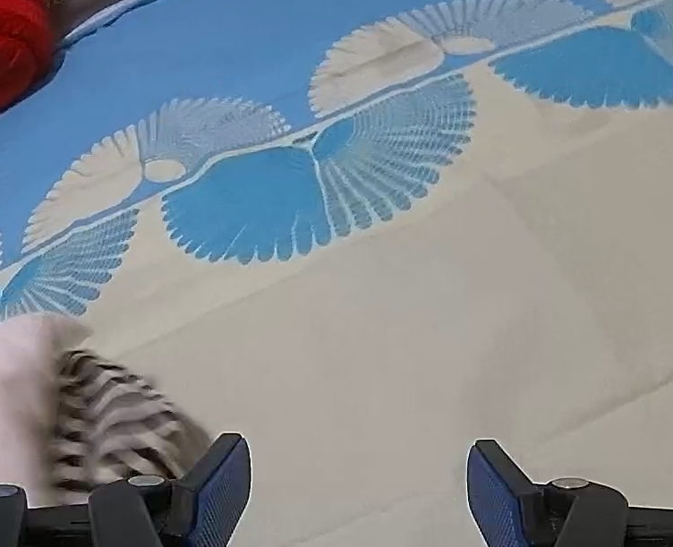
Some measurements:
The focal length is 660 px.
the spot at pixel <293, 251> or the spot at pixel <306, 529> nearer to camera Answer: The spot at pixel <306, 529> is closest.
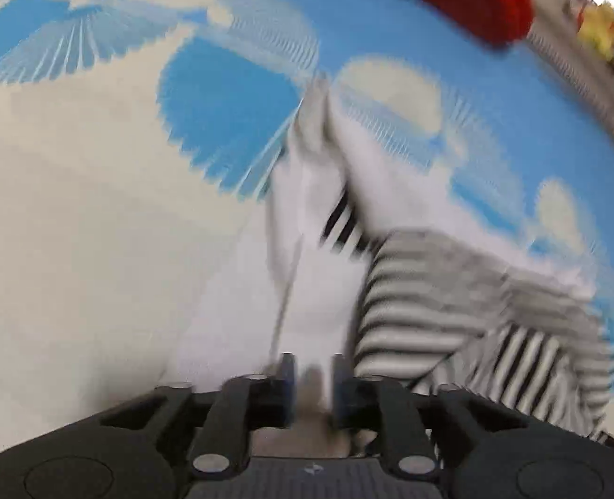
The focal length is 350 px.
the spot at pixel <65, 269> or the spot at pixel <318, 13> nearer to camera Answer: The spot at pixel <65, 269> is closest.
